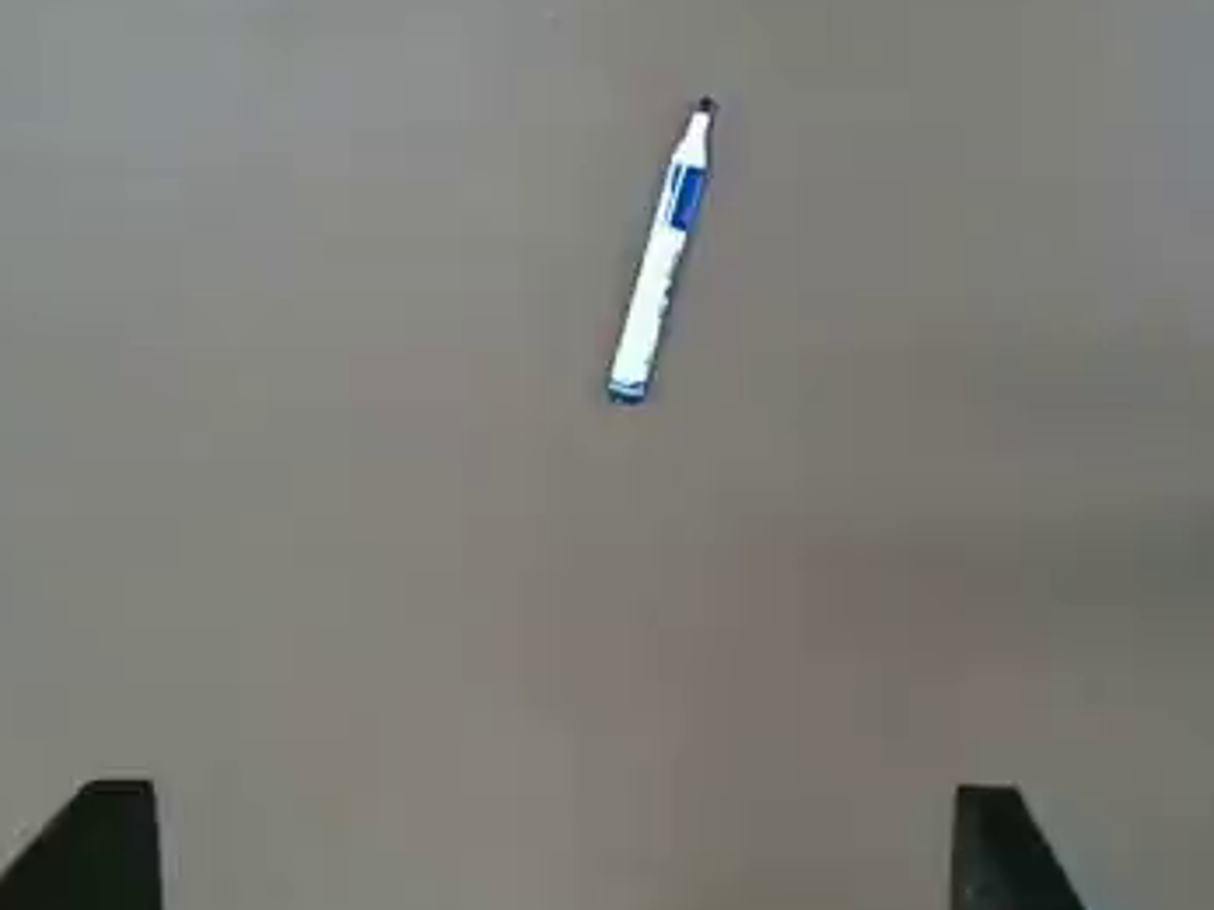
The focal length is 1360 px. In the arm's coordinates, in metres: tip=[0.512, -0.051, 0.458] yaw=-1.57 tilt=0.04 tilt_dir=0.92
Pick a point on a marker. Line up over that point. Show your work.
Marker: pixel (659, 257)
Where the gripper would land: (665, 374)
Error right in the image ≈ -0.002 m
Error up in the image ≈ 0.053 m
Image right, in the arm's axes = (cos(yaw), sin(yaw)) = (cos(-1.57), sin(-1.57)) = (0.001, -1.000)
Image up, in the arm's axes = (-sin(yaw), cos(yaw)) = (1.000, 0.001)
Move = error right × image right + error up × image up = -0.002 × (0.001, -1.000) + 0.053 × (1.000, 0.001) = (0.053, 0.002) m
New position = tip + move = (0.512, -0.051) + (0.053, 0.002) = (0.565, -0.049) m
Length of the move = √(0.053² + 0.002²) = 0.053 m
Lined up to begin with (within 0.02 m)? 0.053 ≥ 0.02, so no
